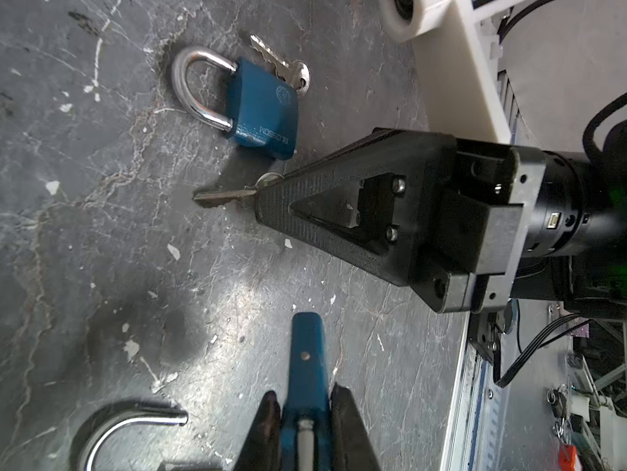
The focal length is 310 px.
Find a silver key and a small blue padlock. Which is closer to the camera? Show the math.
Silver key: at (291, 72), depth ≈ 17.8 cm
Small blue padlock: at (260, 120), depth ≈ 15.0 cm
Depths: 15.0 < 17.8
Closer to the camera: small blue padlock
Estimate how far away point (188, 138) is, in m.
0.14
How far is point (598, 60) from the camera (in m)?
0.45
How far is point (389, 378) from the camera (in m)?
0.23
